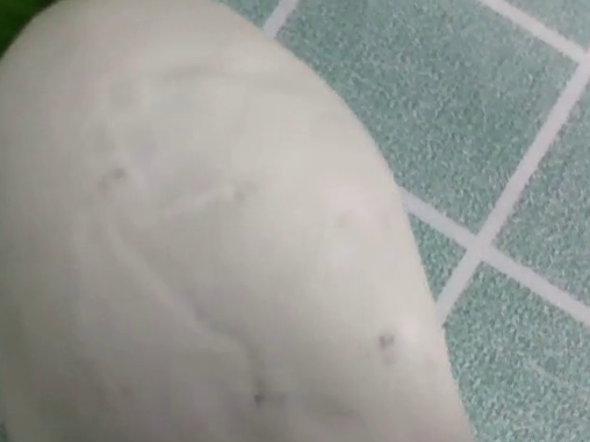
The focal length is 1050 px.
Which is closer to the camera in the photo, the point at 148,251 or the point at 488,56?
the point at 148,251

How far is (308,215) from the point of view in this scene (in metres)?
0.101

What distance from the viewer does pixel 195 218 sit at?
0.323 feet

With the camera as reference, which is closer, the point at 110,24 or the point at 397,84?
the point at 110,24

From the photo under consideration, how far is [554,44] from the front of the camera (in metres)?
0.180

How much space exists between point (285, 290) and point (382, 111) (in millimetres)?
80

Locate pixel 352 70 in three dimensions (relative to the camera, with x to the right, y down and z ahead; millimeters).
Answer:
(9, -24, 173)

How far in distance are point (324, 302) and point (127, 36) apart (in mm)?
35

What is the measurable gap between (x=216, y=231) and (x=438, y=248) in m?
0.074

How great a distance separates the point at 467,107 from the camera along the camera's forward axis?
0.174m

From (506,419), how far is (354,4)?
2.81 inches

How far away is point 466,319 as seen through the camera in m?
0.163

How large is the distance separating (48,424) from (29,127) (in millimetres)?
30

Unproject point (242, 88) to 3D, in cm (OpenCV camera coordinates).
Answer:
(-0.5, -1.3, 10.7)

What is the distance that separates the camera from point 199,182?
0.328 feet

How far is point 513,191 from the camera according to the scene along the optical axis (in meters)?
0.170

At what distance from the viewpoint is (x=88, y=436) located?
0.096 meters

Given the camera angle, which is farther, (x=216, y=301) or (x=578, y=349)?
(x=578, y=349)

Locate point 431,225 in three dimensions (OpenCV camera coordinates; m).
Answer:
(0.021, 0.001, 0.167)

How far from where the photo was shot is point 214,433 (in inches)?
3.68
